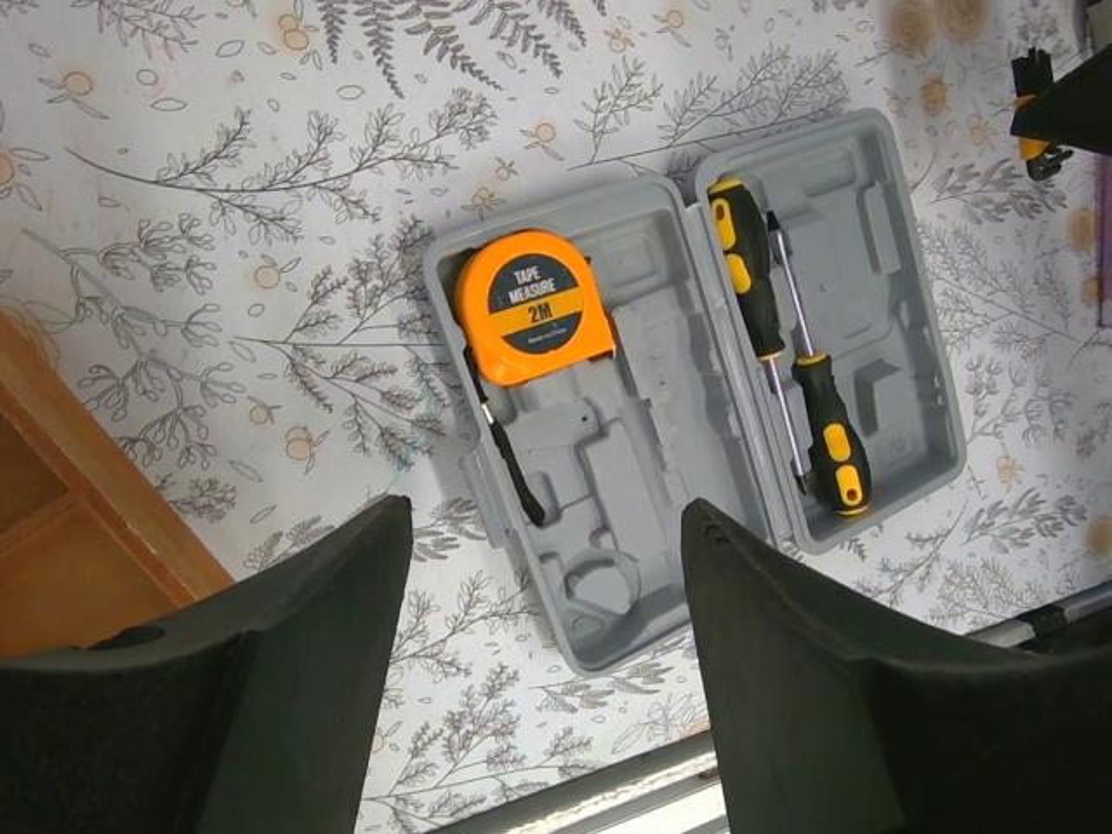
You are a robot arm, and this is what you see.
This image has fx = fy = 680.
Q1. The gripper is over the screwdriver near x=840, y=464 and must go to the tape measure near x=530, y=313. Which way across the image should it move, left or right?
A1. Left.

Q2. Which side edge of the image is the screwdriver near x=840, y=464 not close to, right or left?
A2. Left.

